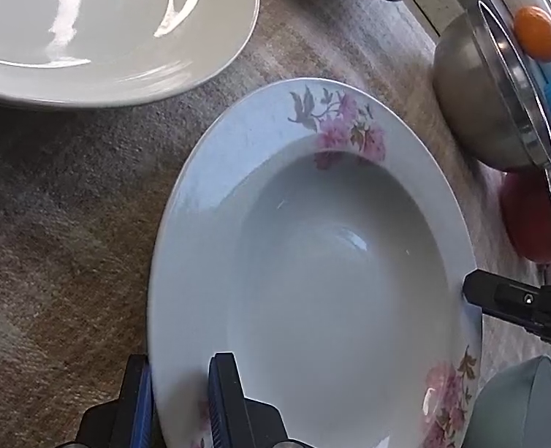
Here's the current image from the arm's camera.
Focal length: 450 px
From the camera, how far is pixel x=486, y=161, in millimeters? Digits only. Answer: 336
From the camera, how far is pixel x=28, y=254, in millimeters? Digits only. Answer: 121
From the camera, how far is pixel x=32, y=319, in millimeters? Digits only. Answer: 118
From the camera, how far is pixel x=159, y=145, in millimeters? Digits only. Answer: 161
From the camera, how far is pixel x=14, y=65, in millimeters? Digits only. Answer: 124
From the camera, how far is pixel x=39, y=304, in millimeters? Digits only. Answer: 120
